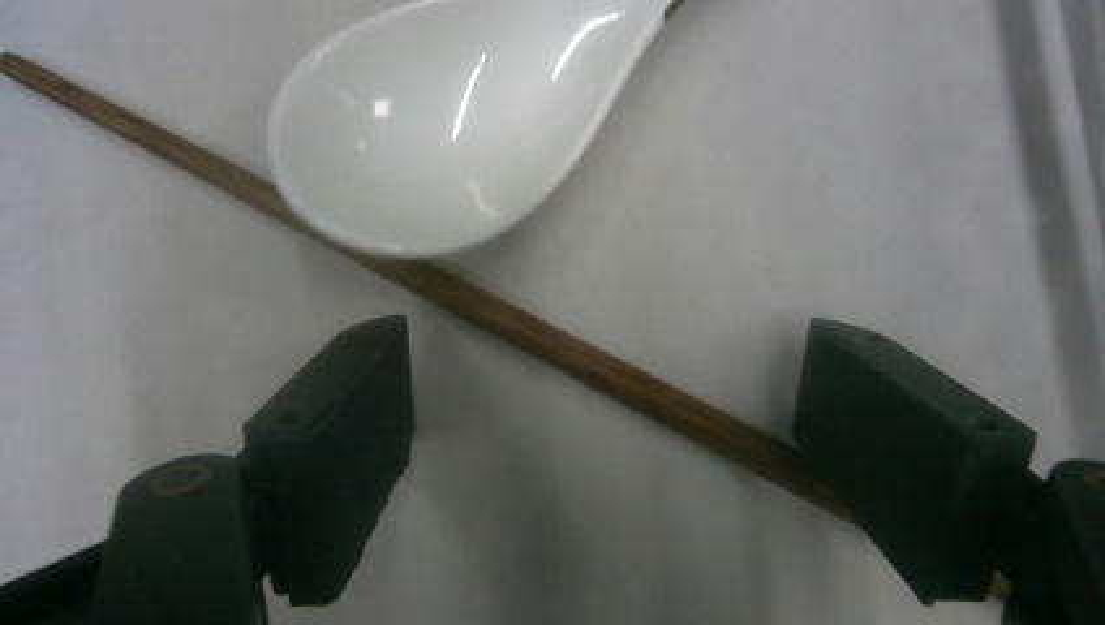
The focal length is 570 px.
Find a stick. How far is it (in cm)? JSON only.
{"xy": [608, 373], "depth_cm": 10.4}
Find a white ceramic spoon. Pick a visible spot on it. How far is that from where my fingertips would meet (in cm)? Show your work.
Where the fingertips would meet: at (596, 346), depth ≈ 11.2 cm
White ceramic spoon: at (444, 105), depth ≈ 9.3 cm
Ahead = object depth - fingertip depth = 9.3 - 11.2 = -1.9 cm
Right of the fingertips ≈ -2.6 cm
Down from the fingertips ≈ -4.1 cm
Straight-line distance = √(ahead² + right² + down²) = √((-1.9)² + (-2.6)² + (-4.1)²) = 5.2 cm
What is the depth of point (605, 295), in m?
0.105
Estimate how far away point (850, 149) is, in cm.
10.6
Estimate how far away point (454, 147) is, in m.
0.092
